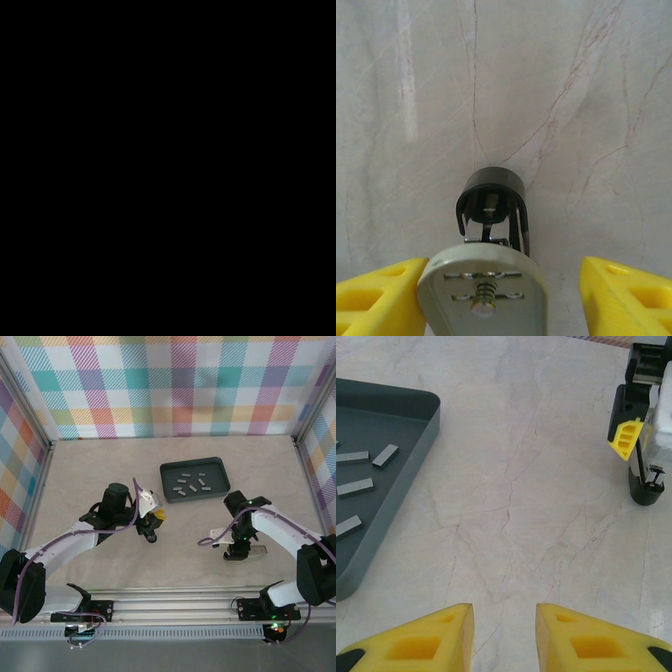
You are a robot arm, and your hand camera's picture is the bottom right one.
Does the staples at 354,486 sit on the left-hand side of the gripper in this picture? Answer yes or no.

yes

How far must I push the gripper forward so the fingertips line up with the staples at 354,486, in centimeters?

22.0

